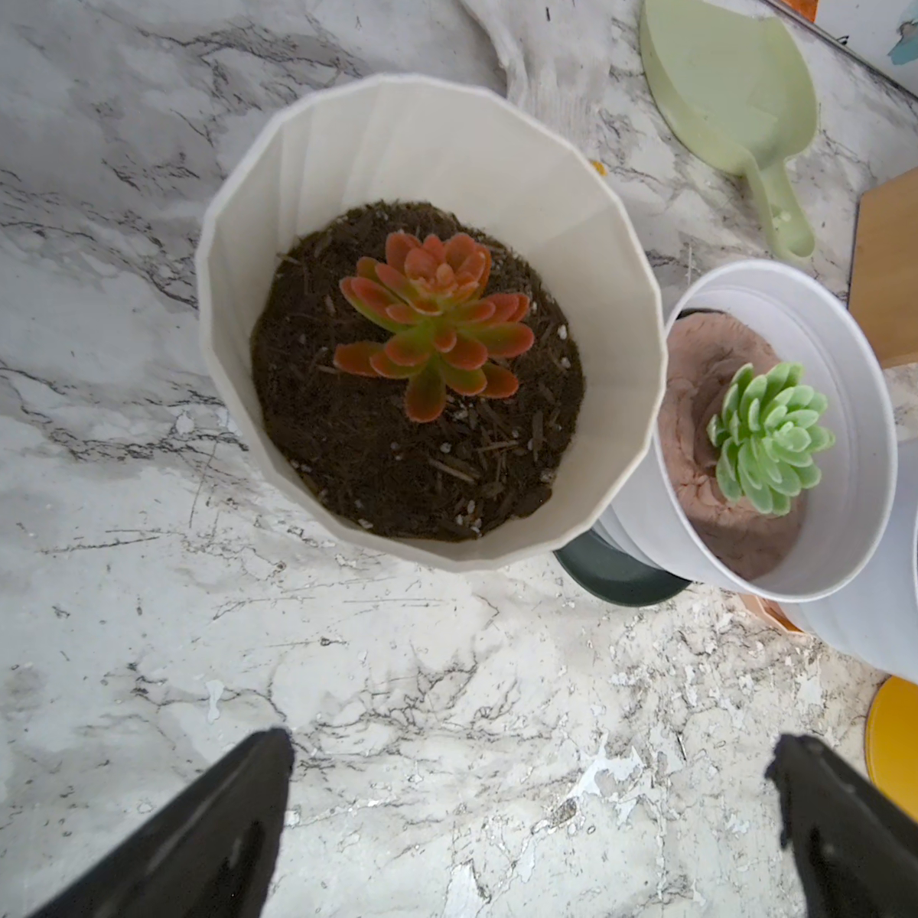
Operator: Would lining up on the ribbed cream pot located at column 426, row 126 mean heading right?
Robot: no
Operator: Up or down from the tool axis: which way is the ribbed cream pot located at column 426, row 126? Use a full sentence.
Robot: In the tool frame, pointing straight at the ribbed cream pot located at column 426, row 126 requires the gripper to move up.
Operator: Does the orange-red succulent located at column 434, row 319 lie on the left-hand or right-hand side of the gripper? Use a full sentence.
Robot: The side of the gripper that the orange-red succulent located at column 434, row 319 is on is the left.
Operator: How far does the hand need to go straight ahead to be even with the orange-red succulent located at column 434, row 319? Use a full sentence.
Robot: The approach-axis offset between the TCP and the orange-red succulent located at column 434, row 319 is 11.1 centimetres.
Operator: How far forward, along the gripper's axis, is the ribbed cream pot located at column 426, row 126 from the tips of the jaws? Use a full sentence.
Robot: The axial distance from the jaws to the ribbed cream pot located at column 426, row 126 is 13.6 centimetres.
